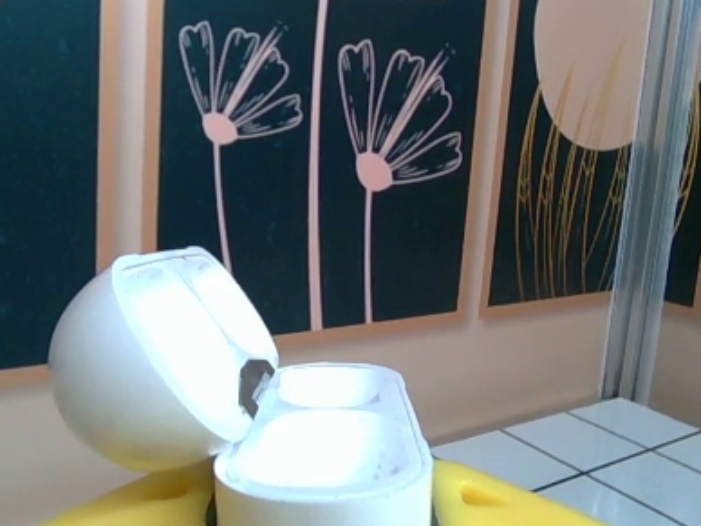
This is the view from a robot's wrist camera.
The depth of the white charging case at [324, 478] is 68 millimetres.
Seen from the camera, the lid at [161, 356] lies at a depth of 73 millimetres.
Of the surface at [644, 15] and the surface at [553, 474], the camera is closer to the surface at [553, 474].
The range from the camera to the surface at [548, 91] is 721 millimetres.
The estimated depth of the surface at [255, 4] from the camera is 516 millimetres.
